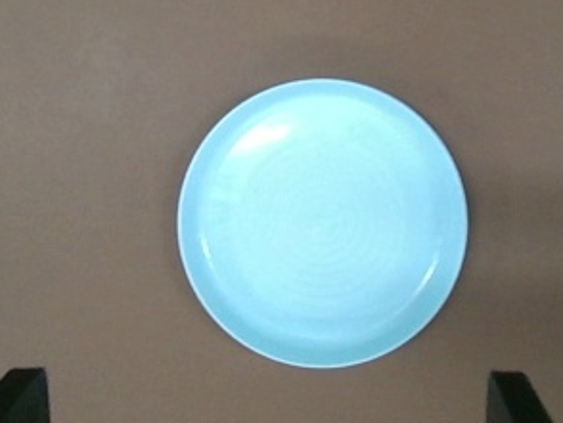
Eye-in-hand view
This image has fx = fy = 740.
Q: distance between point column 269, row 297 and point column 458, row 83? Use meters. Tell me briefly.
A string stretched from point column 269, row 297 to point column 458, row 83 would measure 0.190 meters.
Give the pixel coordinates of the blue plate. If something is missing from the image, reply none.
column 322, row 222
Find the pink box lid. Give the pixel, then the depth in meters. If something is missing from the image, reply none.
none
